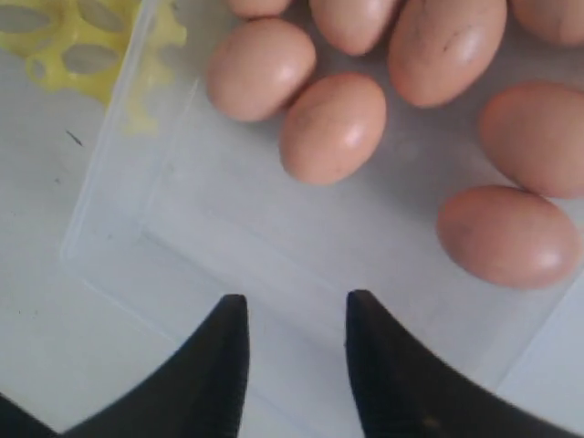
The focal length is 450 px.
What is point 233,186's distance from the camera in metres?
0.271

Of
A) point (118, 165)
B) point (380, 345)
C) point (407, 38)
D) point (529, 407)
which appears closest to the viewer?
point (380, 345)

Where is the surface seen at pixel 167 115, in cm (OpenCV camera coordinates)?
(-7.5, -5.2, 27.4)

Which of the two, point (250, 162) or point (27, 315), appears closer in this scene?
point (250, 162)

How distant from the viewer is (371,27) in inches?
7.87

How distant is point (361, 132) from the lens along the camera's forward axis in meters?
0.204

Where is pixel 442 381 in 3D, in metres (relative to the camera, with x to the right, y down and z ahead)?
(0.025, 0.030, 0.075)

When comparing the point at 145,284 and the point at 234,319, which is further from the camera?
the point at 145,284

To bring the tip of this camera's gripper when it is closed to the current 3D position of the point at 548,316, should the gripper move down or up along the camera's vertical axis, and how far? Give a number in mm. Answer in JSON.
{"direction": "down", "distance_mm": 26}

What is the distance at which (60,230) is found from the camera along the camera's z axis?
31.1 centimetres

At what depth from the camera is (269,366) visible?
0.285 metres

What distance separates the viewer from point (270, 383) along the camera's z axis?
287mm

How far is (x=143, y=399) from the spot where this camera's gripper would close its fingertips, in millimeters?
54

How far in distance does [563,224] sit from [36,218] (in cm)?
31.5

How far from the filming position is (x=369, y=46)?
20.5cm

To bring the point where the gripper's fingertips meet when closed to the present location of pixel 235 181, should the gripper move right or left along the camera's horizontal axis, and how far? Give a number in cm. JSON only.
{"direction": "left", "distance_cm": 3.4}

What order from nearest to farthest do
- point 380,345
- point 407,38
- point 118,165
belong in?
point 380,345
point 407,38
point 118,165

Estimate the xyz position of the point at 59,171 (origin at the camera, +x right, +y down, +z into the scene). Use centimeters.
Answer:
(-15.4, -2.0, 30.3)

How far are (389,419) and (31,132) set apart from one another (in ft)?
0.995

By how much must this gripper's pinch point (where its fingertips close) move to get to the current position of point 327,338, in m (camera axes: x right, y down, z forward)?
(0.021, 0.049, 0.151)

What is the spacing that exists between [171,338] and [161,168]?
11.3 centimetres

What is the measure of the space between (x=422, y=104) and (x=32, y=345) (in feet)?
1.056

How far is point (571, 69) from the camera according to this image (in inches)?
8.37

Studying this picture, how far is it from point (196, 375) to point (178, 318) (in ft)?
0.754

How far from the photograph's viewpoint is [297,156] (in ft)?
0.690

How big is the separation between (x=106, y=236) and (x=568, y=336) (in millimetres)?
278

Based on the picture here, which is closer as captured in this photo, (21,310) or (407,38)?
(407,38)
